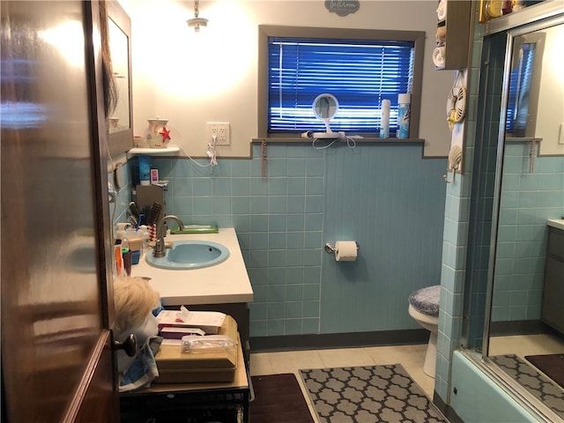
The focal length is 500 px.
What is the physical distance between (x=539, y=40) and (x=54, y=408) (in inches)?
80.6

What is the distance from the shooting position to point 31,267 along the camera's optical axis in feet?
1.90

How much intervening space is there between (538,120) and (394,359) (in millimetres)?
1648

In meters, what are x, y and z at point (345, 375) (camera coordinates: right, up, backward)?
(0.36, -0.93, -2.81)

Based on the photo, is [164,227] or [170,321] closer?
[170,321]

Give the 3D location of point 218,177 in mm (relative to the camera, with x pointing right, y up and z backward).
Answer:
(-374, 199, -2902)

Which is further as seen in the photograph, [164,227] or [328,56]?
[328,56]

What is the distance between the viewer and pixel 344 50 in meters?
2.93

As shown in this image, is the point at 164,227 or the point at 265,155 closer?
the point at 164,227

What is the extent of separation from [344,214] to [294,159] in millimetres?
459

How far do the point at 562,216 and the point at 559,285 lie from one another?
0.30 meters

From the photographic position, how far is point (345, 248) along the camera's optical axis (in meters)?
2.99

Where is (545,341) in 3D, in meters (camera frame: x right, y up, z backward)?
(1.15, -0.57, -2.16)

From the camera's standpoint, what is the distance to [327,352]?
3115 millimetres

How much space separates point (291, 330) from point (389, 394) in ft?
2.49

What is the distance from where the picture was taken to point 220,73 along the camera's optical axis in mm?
2803

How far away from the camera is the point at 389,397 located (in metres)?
2.60

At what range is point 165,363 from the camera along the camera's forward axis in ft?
4.80

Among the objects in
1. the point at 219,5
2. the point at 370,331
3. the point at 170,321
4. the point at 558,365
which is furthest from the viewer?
the point at 370,331

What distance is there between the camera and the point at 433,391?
8.76 feet

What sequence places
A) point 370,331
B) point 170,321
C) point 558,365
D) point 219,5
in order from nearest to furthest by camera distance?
point 170,321, point 558,365, point 219,5, point 370,331

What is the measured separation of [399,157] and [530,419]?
164 cm

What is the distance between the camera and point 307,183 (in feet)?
9.75
